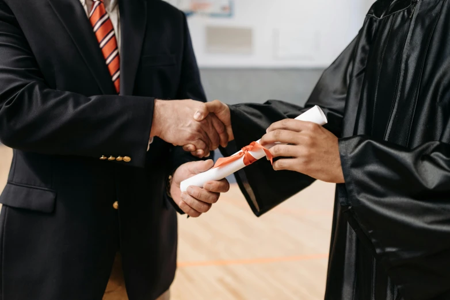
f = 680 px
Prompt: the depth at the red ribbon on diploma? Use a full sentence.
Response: The red ribbon on diploma appears at a camera distance of 115 centimetres.

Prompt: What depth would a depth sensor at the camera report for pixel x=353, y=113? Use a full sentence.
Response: Pixel x=353, y=113 sits 126 centimetres from the camera.

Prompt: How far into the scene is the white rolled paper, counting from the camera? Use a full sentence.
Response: The distance from the camera to the white rolled paper is 114 centimetres.

